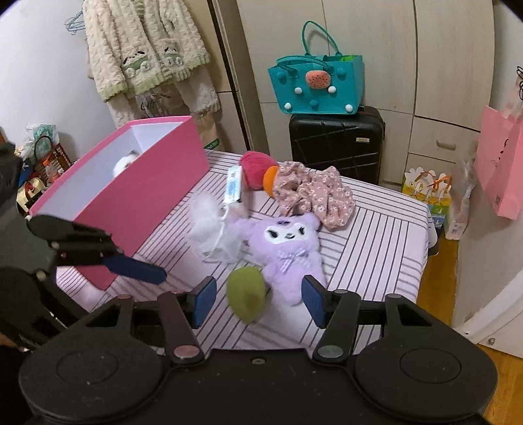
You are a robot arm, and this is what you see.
> Seen in the photo, is the olive-green teardrop foam sponge positioned left or right of the open pink cardboard box seen at (157, 183)?
A: left B: right
B
> Check this for me: is the olive-green teardrop foam sponge wider than 1.9 cm?
A: No B: Yes
B
> Destination is the open pink cardboard box seen at (157, 183). Moving the olive-green teardrop foam sponge there: closer to the camera or farther from the camera?
A: farther B: closer
A
> left or right: which way does the lilac plush toy go to reach the open pink cardboard box seen at (157, 183)?
A: left B: right
A
> To get the open pink cardboard box seen at (157, 183) to the lilac plush toy, which way does it have to go in the frame: down or up?
A: down B: up
A
